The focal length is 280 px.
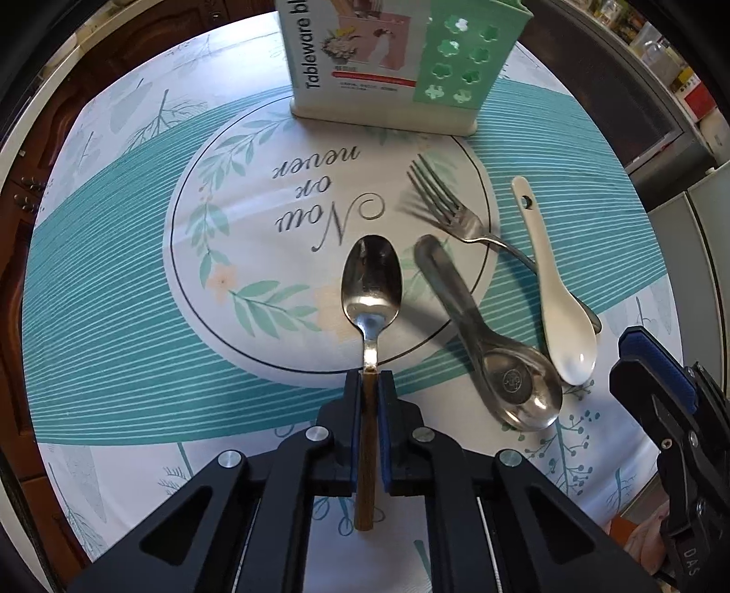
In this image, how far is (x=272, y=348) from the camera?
12.9 cm

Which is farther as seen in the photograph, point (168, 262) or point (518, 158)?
point (518, 158)

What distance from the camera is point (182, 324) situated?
0.420 feet

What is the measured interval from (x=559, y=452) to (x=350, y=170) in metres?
0.215

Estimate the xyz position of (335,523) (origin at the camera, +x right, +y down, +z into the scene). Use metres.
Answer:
(-0.015, 0.114, 0.116)

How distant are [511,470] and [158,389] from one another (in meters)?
0.166

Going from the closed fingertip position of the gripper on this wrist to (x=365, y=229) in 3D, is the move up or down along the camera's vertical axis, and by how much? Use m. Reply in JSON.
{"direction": "up", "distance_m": 0.076}

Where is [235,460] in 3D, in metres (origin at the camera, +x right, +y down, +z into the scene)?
(-0.036, 0.043, 0.064)

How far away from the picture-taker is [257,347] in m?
0.128

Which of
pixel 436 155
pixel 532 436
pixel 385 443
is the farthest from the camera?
pixel 436 155

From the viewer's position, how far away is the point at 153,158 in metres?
0.144

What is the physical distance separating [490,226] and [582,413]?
13.7 centimetres

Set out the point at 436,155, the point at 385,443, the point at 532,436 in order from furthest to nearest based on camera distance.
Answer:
1. the point at 436,155
2. the point at 532,436
3. the point at 385,443

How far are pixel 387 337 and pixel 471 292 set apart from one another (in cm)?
5.1

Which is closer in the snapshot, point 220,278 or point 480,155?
point 220,278

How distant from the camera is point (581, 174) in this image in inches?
6.40

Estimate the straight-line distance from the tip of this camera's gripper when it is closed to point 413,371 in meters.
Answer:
0.025

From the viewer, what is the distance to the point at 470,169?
15.2cm

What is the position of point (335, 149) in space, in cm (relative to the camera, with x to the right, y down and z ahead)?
(-1.6, -9.5, 14.8)

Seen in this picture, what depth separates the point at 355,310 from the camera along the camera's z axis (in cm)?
12.6

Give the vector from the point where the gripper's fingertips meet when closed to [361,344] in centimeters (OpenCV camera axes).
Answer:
(0.0, -1.8, 0.1)

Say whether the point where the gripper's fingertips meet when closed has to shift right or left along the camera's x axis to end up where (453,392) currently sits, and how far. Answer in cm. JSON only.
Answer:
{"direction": "right", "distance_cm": 4.5}

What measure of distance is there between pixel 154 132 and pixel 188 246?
133 mm

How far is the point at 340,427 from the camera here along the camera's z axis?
8.4 cm

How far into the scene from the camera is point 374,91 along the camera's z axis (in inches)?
5.12

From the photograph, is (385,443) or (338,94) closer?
(385,443)

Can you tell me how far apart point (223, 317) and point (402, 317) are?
0.090 meters
